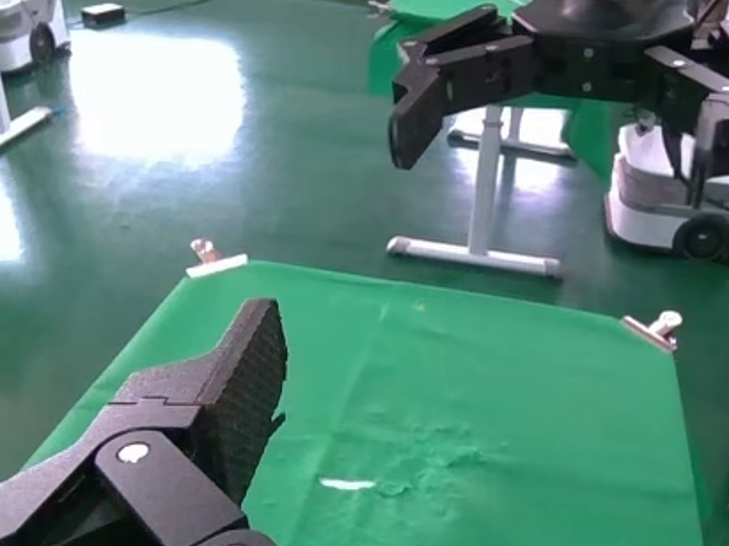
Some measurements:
**Which is farther out, pixel (x=355, y=146) or pixel (x=566, y=488)?**
Pixel (x=355, y=146).

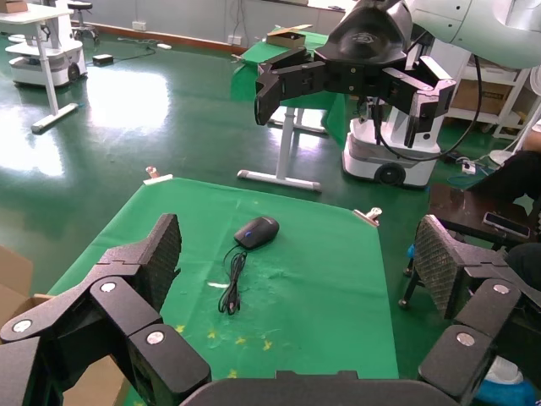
**Which is farther out, pixel (x=40, y=127) or pixel (x=540, y=215)?**
Pixel (x=40, y=127).

